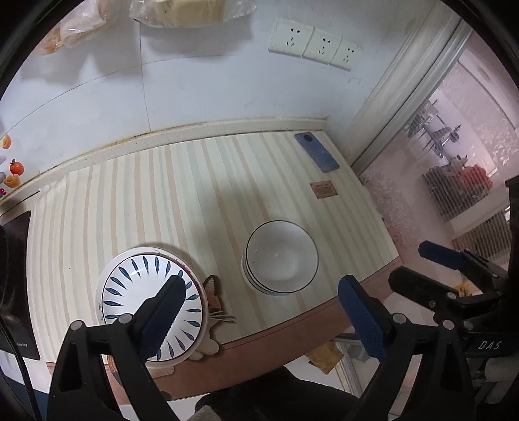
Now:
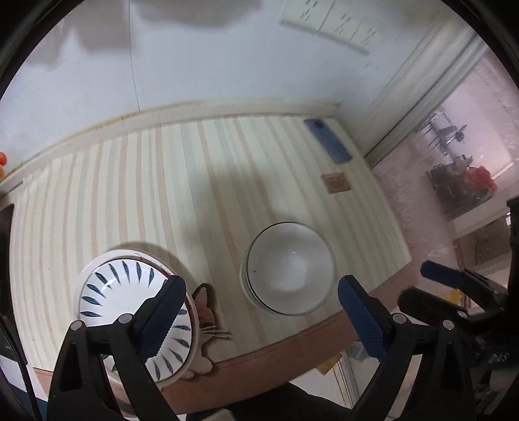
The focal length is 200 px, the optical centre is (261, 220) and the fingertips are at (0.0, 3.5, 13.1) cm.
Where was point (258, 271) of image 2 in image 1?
[256, 261]
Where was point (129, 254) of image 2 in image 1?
[148, 251]
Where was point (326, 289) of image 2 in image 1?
[311, 272]
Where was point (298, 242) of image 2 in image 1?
[289, 237]
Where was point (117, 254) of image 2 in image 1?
[137, 251]
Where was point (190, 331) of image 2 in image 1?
[201, 313]
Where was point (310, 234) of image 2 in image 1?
[299, 231]
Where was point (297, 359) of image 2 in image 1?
[295, 343]
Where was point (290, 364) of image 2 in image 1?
[288, 347]
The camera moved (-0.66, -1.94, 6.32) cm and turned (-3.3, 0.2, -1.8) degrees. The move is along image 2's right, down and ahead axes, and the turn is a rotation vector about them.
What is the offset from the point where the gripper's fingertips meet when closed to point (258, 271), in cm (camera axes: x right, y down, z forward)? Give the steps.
In image 1: (256, 261)
Lens distortion: small
Without the rotation = (256, 261) rotated by (3.3, -0.2, 1.8) degrees = (254, 249)
Parallax in y = 249 - 271 = -22 px
Pixels from centre = 249 - 220 = 29 px
Depth = (focal length * move down - pixels from centre * move ahead) / parallax = (200 * (-1.94) - 29 * 6.32) / (-22) = (-388 - 183.28) / (-22) = -571.28 / (-22) = 26.0 cm
Right of the camera = (x - centre x) * depth / focal length = (258 - 261) * 26.0 / 200 = -0.4 cm
Down from the camera = (y - centre y) * depth / focal length = (271 - 220) * 26.0 / 200 = 6.6 cm
Offset = (right, down, depth) - fingertips = (-0.4, 6.6, 26.0) - (0.0, 3.5, 13.1) = (-0.4, 3.1, 12.9) cm
Between the fingers? no
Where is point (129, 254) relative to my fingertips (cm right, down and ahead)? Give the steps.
In image 1: (148, 251)
Lens distortion: too large to triangulate
Depth: about 22.2 cm
Right of the camera: about -17.6 cm
Down from the camera: about 4.6 cm
Offset = (right, down, depth) - fingertips = (-17.6, 4.6, 22.2) - (0.0, 3.5, 13.1) = (-17.6, 1.1, 9.1) cm
Between the fingers? no
